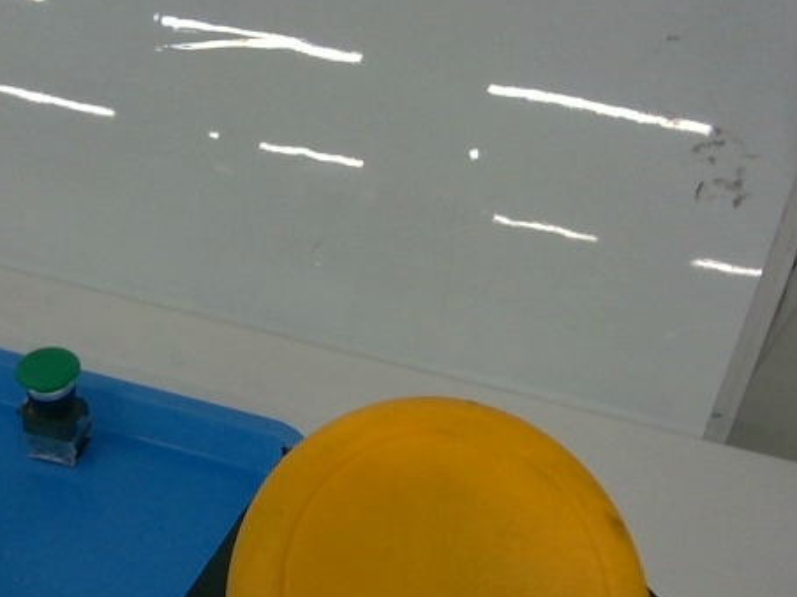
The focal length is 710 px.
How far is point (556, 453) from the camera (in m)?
0.073
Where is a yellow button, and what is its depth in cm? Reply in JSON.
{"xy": [441, 569], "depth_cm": 6.8}
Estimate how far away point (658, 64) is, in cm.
54.0
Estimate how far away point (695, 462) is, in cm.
55.8
